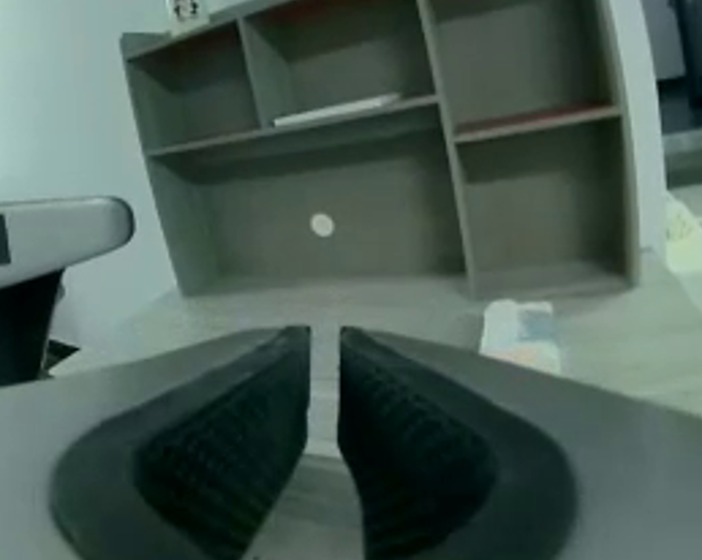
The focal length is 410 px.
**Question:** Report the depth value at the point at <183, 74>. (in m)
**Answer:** 0.768 m

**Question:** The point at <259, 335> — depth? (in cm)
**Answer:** 11.5 cm

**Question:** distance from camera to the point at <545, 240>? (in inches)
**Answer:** 27.7 in

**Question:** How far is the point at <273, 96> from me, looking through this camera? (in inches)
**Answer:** 25.7 in

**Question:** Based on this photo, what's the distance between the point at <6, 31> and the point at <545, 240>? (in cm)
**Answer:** 166.3 cm

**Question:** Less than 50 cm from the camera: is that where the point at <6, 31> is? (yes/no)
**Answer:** no

